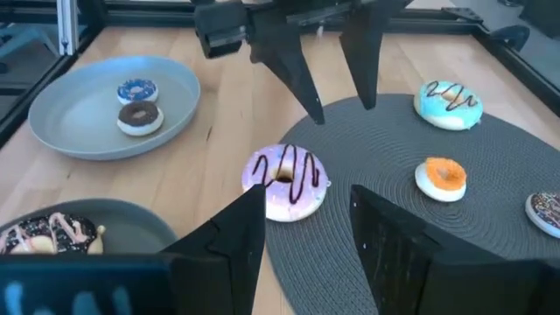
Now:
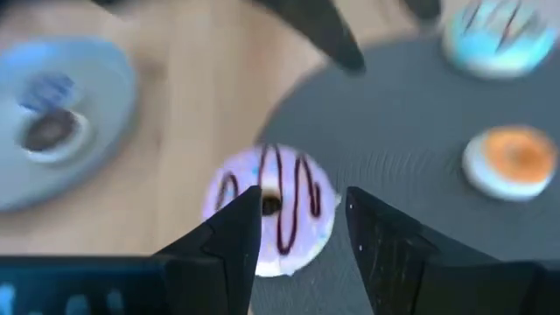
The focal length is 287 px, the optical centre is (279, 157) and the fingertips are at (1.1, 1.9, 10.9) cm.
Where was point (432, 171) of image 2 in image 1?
[395, 177]
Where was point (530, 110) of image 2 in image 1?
[463, 152]
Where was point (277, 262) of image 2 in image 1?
[287, 208]
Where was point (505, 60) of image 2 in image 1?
[450, 118]
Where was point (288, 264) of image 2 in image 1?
[294, 211]
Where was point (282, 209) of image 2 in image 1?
[294, 179]
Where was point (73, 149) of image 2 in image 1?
[149, 129]
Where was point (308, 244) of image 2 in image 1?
[309, 200]
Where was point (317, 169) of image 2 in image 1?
[318, 161]
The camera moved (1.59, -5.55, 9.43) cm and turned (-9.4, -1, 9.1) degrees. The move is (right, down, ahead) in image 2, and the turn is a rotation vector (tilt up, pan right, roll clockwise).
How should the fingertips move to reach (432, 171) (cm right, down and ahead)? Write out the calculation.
Match in image 1: (395, 177)
Lens distortion: small
With the camera's turn undone = (395, 177) rotated by (9.4, 1, -9.1) degrees = (400, 111)
Parallax in y = 111 - 171 = -60 px
Pixels from centre = 111 - 157 = -46 px
Depth = (focal length · move down - pixels from centre · move ahead) / parallax = (287 · (-5.55) - (-46) · 9.43) / (-60) = (-1592.85 - (-433.78)) / (-60) = -1159.07 / (-60) = 19.3 cm
Right of the camera = (x - centre x) · depth / focal length = (432 - 279) · 19.3 / 287 = 10.3 cm
Down from the camera = (y - centre y) · depth / focal length = (171 - 157) · 19.3 / 287 = 0.9 cm
Offset = (right, down, depth) - fingertips = (10.3, 0.9, 19.3) - (1.1, 1.9, 10.9) = (9.2, -1.0, 8.4) cm
Between the fingers? no
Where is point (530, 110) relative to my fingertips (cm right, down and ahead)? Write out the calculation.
Match in image 1: (463, 152)
Lens distortion: small
With the camera's turn undone = (463, 152) rotated by (9.4, 1, -9.1) degrees = (468, 73)
Parallax in x = 468 - 530 = -62 px
Pixels from centre = 468 - 279 = 189 px
Depth = (focal length · move right - pixels from centre · move ahead) / parallax = (287 · 1.59 - 189 · 9.43) / (-62) = (456.33 - 1782.27) / (-62) = -1325.94 / (-62) = 21.4 cm
Right of the camera ≈ 19.0 cm
Down from the camera ≈ -3.5 cm
Offset = (right, down, depth) - fingertips = (19.0, -3.5, 21.4) - (1.1, 1.9, 10.9) = (17.9, -5.4, 10.5) cm
Between the fingers? no
